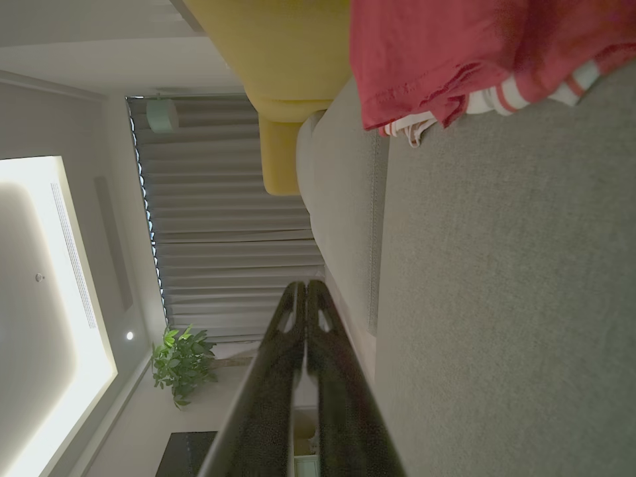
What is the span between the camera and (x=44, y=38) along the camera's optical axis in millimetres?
1500

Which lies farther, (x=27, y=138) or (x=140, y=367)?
(x=140, y=367)

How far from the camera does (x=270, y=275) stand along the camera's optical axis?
3953mm

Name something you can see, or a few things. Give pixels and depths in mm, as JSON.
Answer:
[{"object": "garment", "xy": [475, 59], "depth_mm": 136}]

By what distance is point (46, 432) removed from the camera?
2.382 meters

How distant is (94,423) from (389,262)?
3.650 m

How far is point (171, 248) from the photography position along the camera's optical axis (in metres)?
3.760

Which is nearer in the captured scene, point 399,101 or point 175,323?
point 399,101

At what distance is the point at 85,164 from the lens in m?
2.971

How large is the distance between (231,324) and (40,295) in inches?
81.74

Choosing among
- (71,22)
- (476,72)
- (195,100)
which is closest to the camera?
(476,72)

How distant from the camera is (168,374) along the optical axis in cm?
317.8

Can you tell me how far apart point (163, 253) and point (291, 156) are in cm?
206.3

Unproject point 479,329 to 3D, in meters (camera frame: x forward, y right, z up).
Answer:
(0.183, 0.091, -0.051)

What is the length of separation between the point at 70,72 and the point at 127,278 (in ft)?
7.408

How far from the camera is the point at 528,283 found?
0.491 feet

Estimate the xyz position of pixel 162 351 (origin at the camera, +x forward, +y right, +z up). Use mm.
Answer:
(3304, -1647, -1196)

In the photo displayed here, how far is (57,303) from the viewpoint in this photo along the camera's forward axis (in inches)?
106.23
